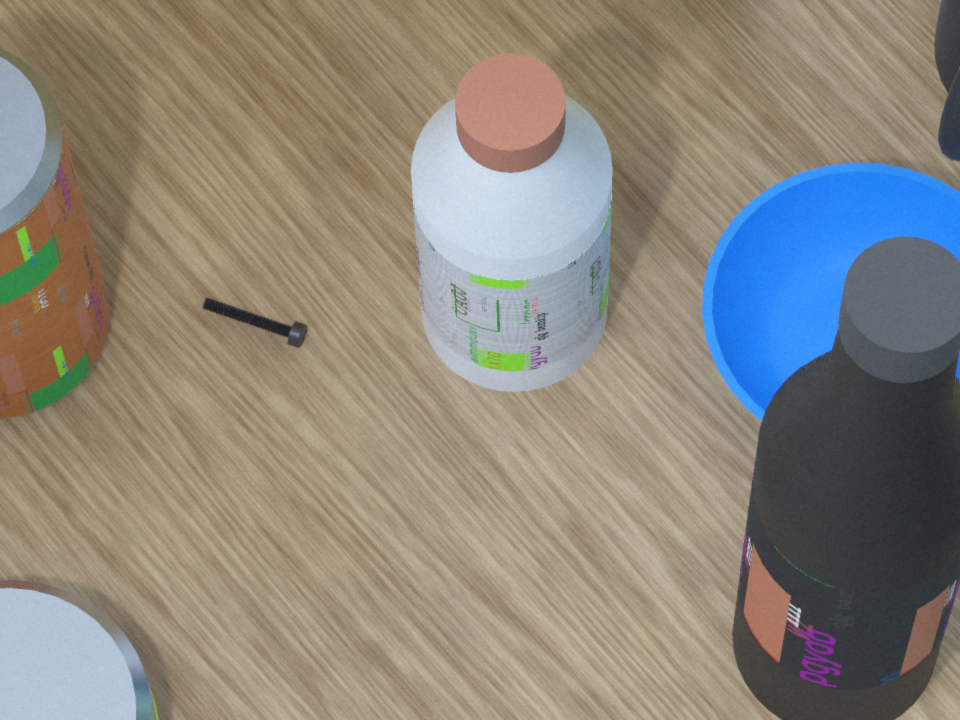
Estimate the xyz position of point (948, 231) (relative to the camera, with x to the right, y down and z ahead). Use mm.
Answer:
(141, -39, 1064)

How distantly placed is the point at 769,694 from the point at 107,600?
196mm

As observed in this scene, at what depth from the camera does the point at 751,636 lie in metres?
0.991

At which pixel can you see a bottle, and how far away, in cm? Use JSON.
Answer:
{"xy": [859, 501], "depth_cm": 87.8}

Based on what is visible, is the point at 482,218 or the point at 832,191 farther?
the point at 832,191

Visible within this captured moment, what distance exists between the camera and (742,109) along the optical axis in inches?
43.47

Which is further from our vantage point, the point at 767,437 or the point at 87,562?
the point at 87,562

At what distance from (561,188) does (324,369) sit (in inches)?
4.99

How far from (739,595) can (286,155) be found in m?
0.215

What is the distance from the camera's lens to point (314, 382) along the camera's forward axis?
1.068 meters

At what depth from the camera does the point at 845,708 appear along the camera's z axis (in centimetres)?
99.6

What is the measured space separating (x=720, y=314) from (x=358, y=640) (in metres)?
0.144

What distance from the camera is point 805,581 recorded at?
3.019 feet

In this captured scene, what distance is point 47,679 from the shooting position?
0.992 metres

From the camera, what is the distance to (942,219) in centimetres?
106.4

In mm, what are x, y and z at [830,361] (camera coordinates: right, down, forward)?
(85, 0, 856)

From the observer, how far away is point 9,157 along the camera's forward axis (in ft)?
3.161

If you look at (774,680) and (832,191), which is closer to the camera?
(774,680)
